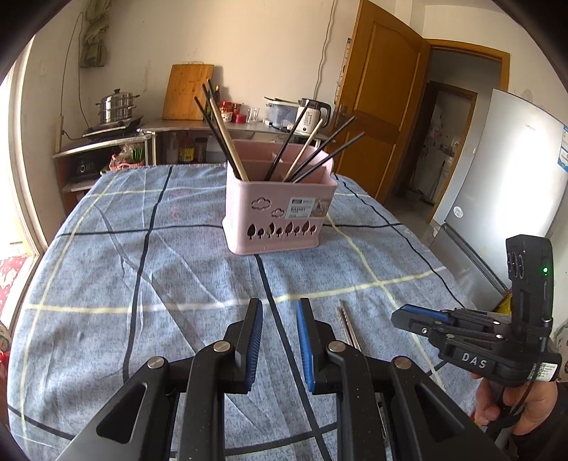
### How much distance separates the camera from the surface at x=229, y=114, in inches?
48.9

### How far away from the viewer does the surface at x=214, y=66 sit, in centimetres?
109.2

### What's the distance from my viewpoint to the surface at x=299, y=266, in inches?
12.1

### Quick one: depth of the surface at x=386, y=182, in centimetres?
177.0

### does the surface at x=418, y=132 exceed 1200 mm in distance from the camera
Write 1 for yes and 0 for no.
1

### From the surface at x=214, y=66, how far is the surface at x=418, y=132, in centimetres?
281.6

